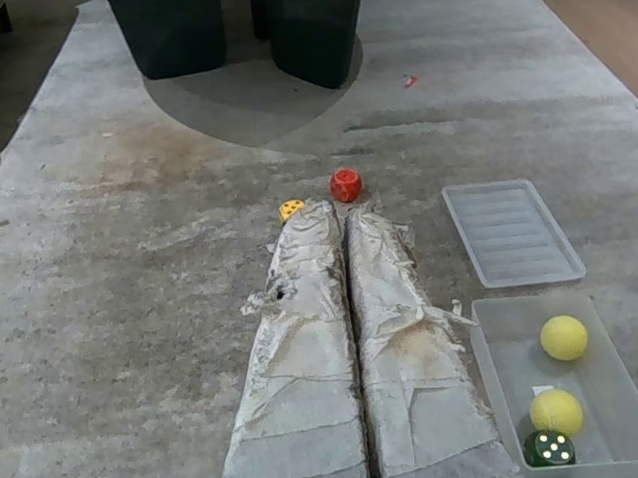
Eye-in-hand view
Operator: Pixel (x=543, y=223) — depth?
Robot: 1100 mm
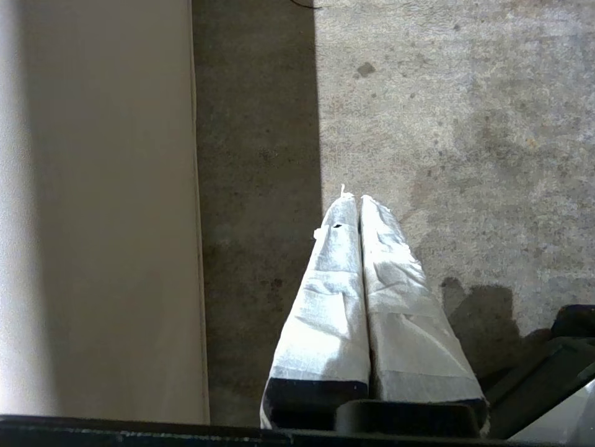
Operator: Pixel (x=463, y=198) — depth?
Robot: 555 mm
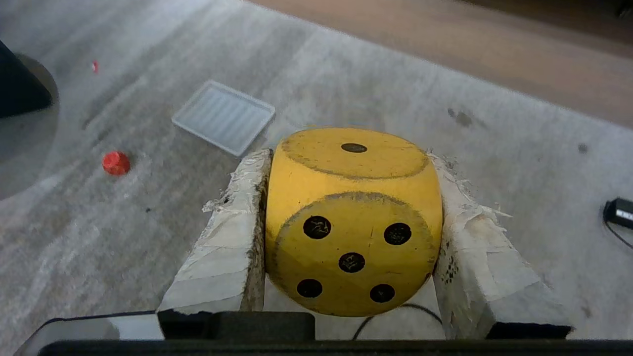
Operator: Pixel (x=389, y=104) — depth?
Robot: 895 mm
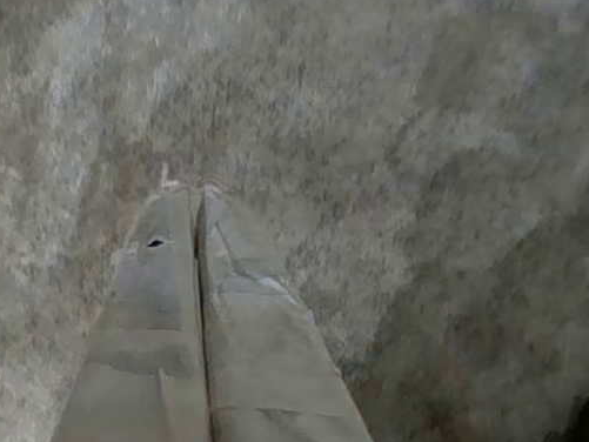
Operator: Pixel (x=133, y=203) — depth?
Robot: 532 mm
